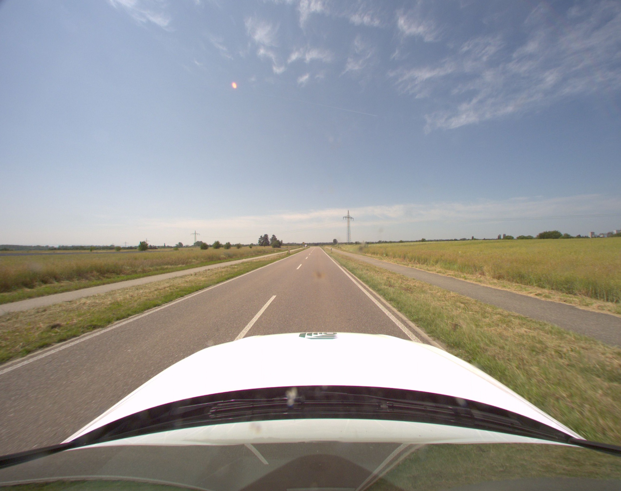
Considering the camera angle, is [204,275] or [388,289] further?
[204,275]

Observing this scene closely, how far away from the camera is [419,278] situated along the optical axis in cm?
1189

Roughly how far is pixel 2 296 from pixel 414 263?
23.9m

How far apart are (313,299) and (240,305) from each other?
1.98 metres

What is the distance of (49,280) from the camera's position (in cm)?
1165

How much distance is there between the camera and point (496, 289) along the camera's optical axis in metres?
9.04

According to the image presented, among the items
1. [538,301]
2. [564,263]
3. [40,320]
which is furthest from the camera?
[564,263]

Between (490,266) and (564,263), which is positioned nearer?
(564,263)

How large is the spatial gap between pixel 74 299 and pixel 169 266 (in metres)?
12.6

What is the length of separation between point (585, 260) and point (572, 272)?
8.81ft

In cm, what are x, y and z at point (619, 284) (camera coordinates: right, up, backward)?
(934, -122, -712)

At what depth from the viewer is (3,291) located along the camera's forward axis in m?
9.72

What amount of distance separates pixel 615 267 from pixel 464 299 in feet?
20.2

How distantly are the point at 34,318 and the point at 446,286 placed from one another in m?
13.0

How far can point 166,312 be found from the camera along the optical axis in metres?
5.53

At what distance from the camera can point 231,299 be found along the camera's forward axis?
6.73m

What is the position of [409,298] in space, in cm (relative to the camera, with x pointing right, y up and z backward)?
(253, -143, -623)

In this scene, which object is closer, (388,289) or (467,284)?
(388,289)

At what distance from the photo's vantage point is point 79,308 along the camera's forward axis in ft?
22.1

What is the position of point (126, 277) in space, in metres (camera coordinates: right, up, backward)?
(-11.33, -1.99, -13.96)

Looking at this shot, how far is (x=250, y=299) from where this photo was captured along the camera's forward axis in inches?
259

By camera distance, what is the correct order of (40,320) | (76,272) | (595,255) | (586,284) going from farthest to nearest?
(76,272), (595,255), (586,284), (40,320)

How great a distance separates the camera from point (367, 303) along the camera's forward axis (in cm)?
603
